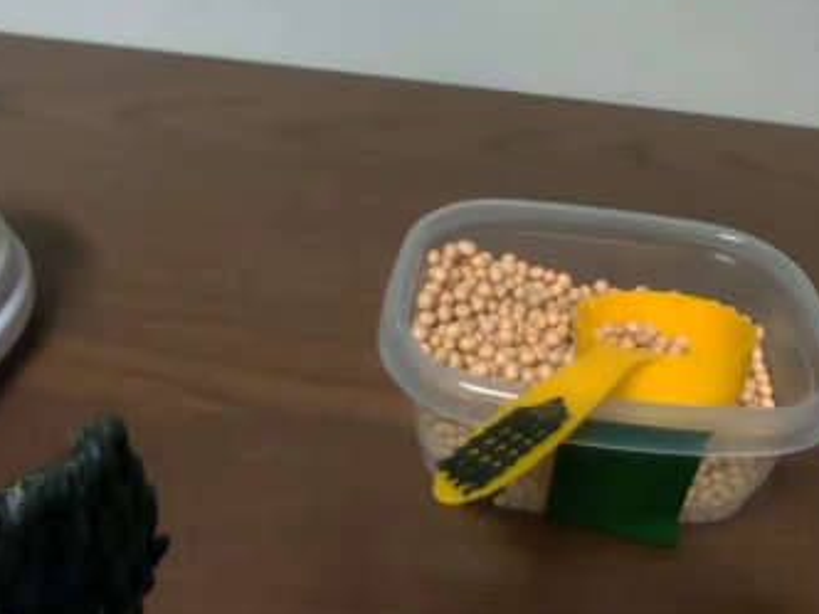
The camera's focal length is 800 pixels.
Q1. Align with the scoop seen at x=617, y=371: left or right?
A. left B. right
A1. B

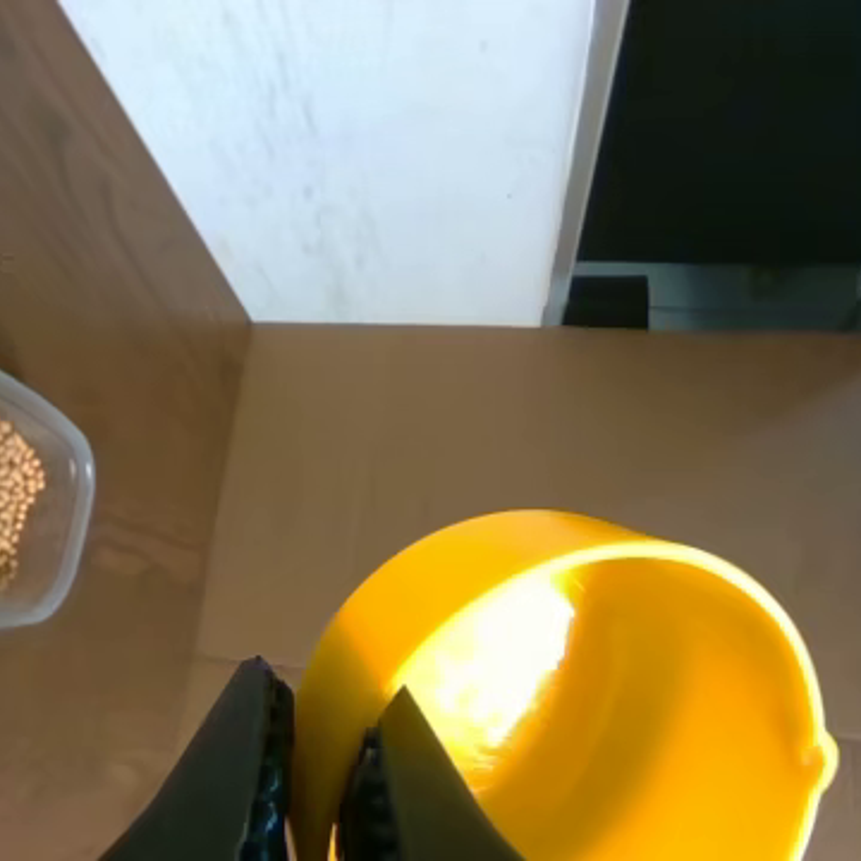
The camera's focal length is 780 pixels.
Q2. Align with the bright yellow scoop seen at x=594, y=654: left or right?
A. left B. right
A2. B

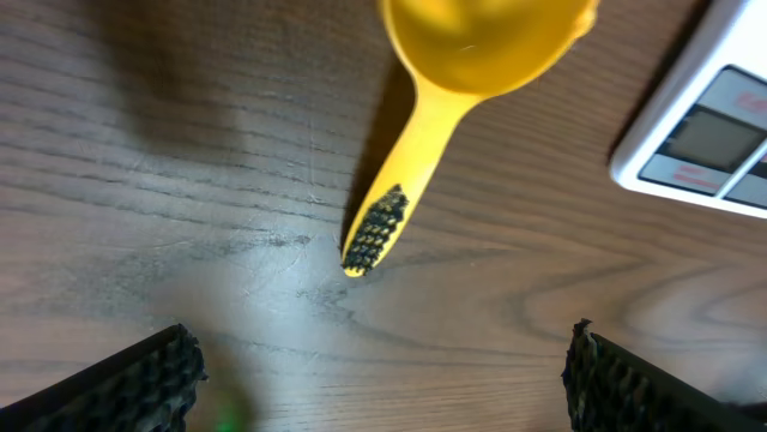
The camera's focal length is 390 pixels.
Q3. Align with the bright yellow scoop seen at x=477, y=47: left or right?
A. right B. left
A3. A

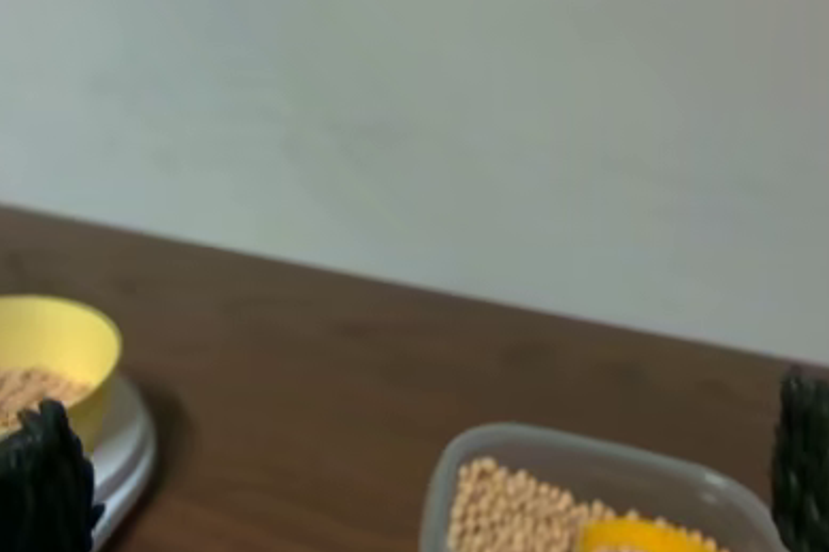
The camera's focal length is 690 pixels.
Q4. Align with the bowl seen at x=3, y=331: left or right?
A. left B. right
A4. A

